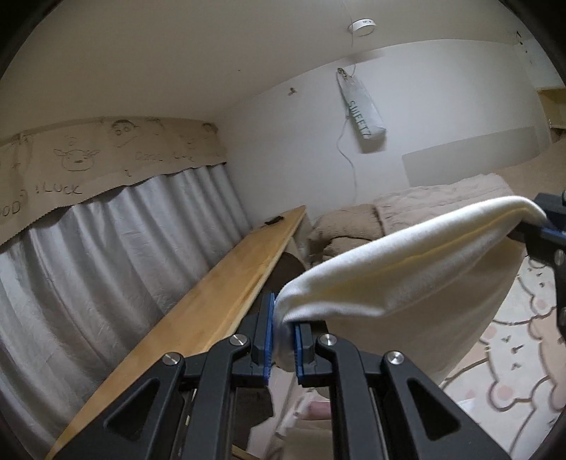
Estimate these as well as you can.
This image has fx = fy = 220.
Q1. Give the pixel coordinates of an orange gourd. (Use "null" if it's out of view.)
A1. null

Q2. Can you see the long wooden board?
A2. yes

Q3. How far is the grey bag from me, looking through this camera (cm)? (Use "null" if it's out of view.)
A3. around 79.1 cm

